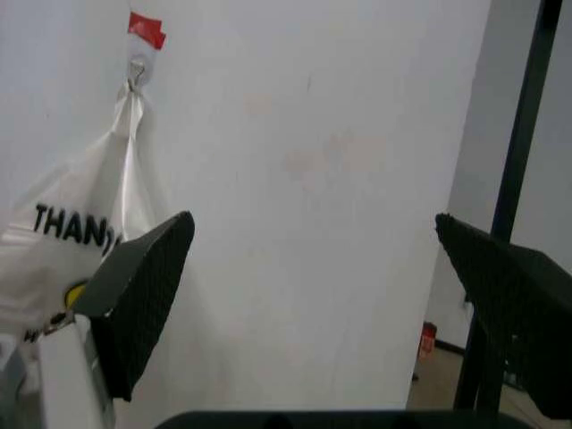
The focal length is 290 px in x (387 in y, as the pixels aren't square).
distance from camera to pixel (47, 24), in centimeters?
44.4
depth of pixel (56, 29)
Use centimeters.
44.4
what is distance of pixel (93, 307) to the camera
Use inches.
2.8
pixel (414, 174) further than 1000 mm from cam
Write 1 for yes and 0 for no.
0
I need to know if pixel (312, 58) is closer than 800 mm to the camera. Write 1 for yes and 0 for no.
1
